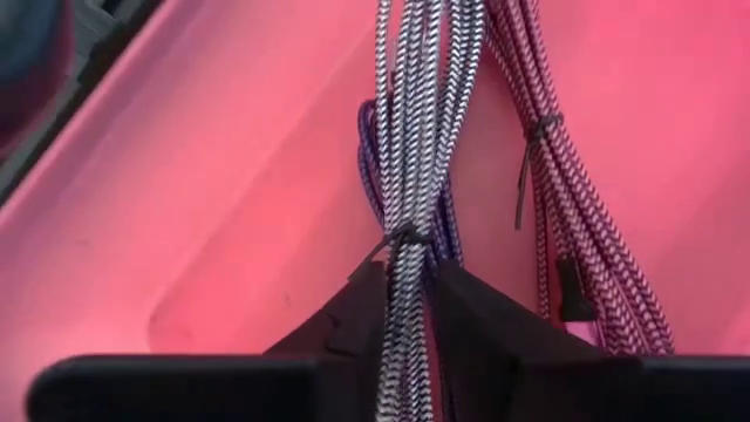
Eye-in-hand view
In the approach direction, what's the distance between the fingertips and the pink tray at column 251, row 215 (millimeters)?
Close to 27 mm.
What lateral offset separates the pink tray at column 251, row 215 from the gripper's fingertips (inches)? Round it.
That's 2 in left.
